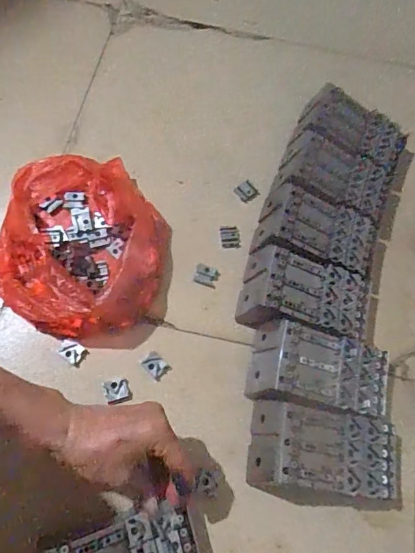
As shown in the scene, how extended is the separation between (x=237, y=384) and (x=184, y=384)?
0.198ft

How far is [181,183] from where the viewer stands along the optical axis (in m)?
0.593

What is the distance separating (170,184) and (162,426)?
33.3cm

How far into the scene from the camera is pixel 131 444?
1.236ft

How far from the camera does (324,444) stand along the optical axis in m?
0.441

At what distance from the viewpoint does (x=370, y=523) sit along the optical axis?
46.4cm

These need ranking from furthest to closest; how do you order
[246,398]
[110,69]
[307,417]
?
[110,69]
[246,398]
[307,417]

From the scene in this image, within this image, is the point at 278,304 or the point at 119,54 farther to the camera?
the point at 119,54

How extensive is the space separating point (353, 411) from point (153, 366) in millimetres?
221

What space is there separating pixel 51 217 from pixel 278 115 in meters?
0.408

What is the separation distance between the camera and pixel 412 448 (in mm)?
494

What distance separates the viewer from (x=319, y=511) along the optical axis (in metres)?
0.464

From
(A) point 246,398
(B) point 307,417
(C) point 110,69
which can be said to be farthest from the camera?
(C) point 110,69

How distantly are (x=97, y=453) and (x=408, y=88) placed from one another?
26.81 inches

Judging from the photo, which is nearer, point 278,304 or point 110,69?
point 278,304

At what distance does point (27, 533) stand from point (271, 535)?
25.5cm

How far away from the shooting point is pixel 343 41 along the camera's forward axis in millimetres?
717

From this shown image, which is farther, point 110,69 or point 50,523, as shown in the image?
point 110,69

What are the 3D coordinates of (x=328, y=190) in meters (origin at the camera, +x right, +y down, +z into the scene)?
(0.149, -0.106, 0.547)

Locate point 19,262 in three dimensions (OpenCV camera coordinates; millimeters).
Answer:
(-216, -16, 509)

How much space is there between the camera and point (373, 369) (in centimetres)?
49.0

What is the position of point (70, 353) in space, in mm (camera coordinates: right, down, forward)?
(-155, 88, 503)

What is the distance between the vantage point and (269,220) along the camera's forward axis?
537 millimetres
